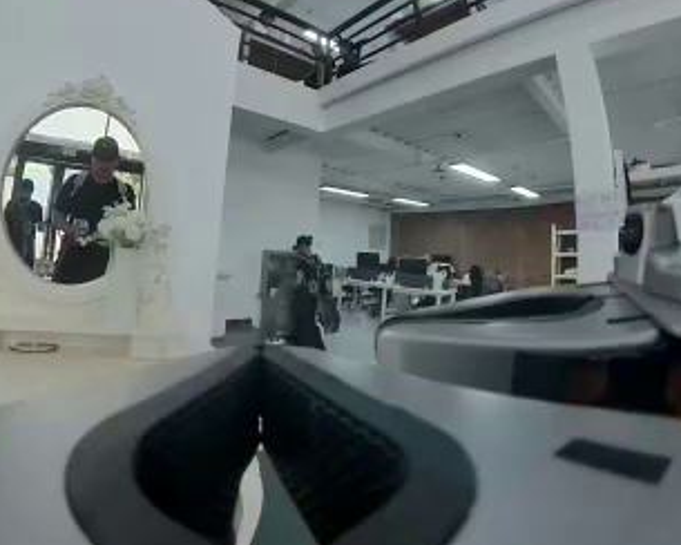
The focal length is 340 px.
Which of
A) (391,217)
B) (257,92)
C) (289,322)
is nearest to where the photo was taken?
(257,92)

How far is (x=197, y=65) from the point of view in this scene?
38.67 inches

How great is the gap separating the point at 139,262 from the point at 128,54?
69.6cm

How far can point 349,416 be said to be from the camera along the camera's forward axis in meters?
0.080

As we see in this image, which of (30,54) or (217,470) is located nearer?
(217,470)

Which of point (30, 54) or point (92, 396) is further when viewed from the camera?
point (30, 54)

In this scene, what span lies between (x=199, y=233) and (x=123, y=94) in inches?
21.18

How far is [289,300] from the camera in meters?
4.083

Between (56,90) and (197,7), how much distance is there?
654mm

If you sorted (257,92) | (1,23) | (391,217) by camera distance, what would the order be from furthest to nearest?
(391,217)
(257,92)
(1,23)

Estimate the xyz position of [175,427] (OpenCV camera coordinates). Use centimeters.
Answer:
(-3.6, 3.8, 7.2)

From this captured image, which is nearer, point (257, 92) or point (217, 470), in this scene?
point (217, 470)

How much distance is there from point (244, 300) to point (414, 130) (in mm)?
2855

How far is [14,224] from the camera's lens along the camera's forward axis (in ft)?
2.191

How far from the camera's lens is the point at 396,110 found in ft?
8.145

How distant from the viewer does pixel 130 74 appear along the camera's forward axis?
31.84 inches

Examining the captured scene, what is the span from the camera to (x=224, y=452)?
0.094m

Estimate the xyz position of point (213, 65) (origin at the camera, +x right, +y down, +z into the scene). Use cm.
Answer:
(-45.7, -76.7, 103.2)

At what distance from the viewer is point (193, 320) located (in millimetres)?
1104

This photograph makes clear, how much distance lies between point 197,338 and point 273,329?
311.9 cm

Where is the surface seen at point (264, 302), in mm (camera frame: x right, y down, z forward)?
(-950, 405, 4299)

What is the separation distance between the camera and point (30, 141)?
0.649m

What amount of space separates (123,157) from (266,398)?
3.484ft
